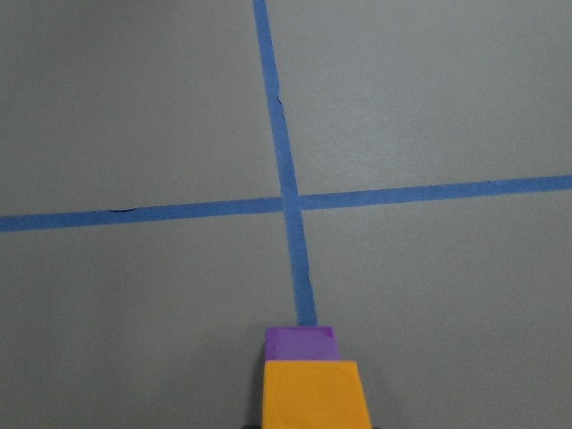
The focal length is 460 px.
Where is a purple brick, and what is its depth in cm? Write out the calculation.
Location: (288, 344)
Edge pixels: (265, 343), (336, 343)
Apparent span = 336 - 265 = 71 px
Physical span ≈ 3.1 cm
Depth = focal length · physical span / apparent span = 460 · 3.1 / 71 = 20.1 cm
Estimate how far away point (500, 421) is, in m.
0.21
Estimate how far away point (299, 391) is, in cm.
15.7
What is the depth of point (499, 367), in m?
0.22
